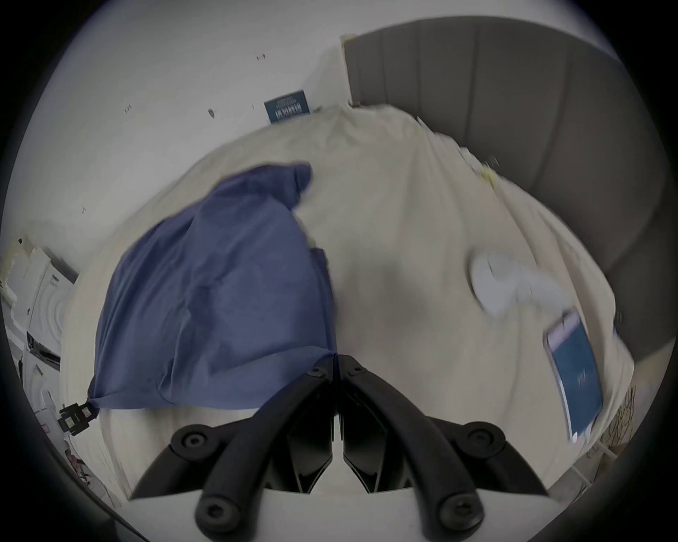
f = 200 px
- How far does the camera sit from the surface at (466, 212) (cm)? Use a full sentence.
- The surface at (466, 212) appears at a camera distance of 20.4 centimetres.
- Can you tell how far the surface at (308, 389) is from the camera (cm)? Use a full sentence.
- Seen from the camera, the surface at (308, 389) lies at a depth of 7.2 centimetres.
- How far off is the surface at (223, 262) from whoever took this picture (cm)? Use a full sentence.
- From the lens, the surface at (223, 262) is about 21.9 centimetres away.
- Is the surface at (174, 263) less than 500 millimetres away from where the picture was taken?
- Yep.
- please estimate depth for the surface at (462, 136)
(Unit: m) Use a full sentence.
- Looking through the camera, the surface at (462, 136) is about 0.270 metres away.
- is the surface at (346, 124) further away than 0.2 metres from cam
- Yep.
